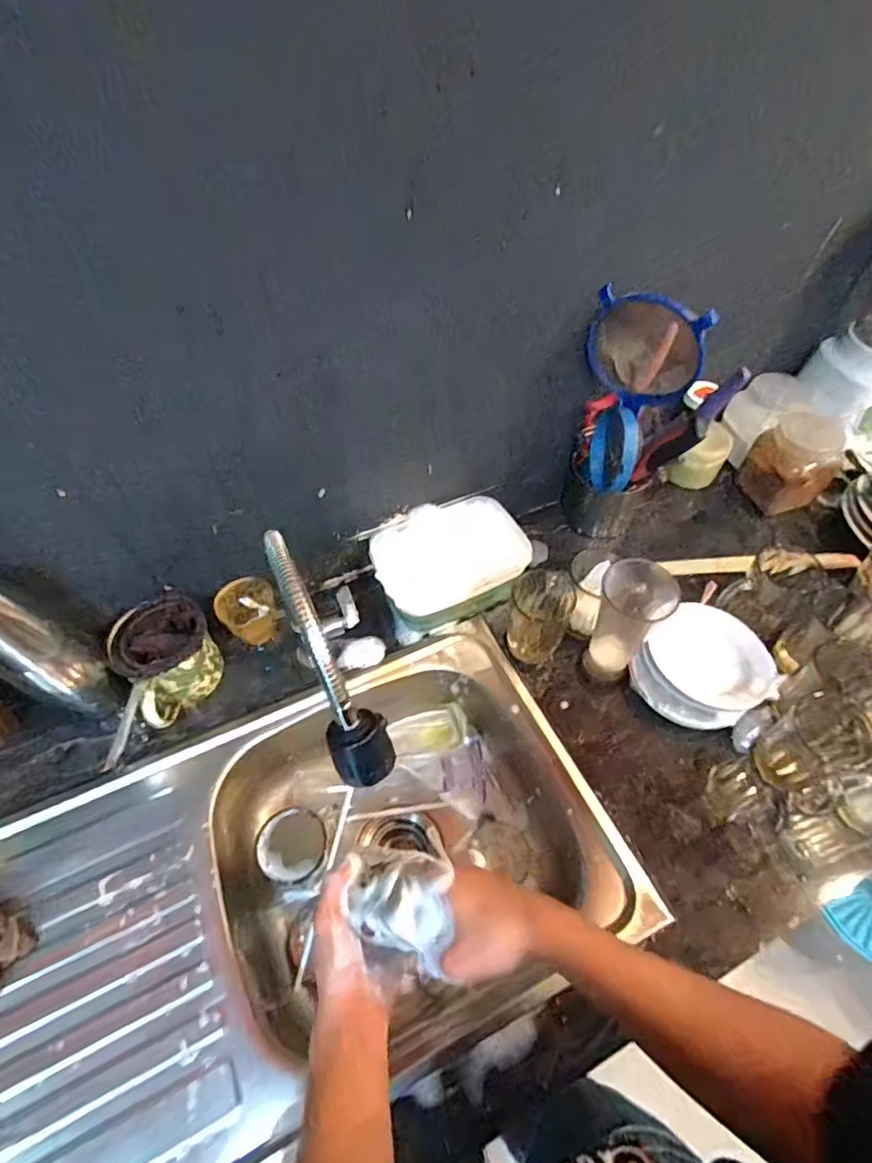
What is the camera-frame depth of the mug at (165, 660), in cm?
65.9
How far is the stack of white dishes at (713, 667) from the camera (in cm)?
67.7
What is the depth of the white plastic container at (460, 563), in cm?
75.2
